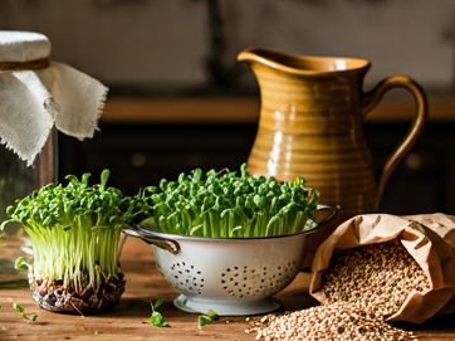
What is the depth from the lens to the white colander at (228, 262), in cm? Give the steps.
Opposite edges: (118, 242), (333, 218)
Actual size across the view ~ 23.7 cm
Size in pixels = sqrt((333 - 118)**2 + (242 - 218)**2) = 216 px
Focal length ~ 880 px
Depth = focal length * actual size / size in pixels = 880 * 23.7 / 216 = 96.6 cm
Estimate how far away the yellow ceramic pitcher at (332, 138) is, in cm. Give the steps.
Opposite edges: (257, 128), (423, 127)
Actual size across the view ~ 21.7 cm
Size in pixels = sqrt((423 - 257)**2 + (128 - 127)**2) = 166 px
Depth = focal length * actual size / size in pixels = 880 * 21.7 / 166 = 115.0 cm
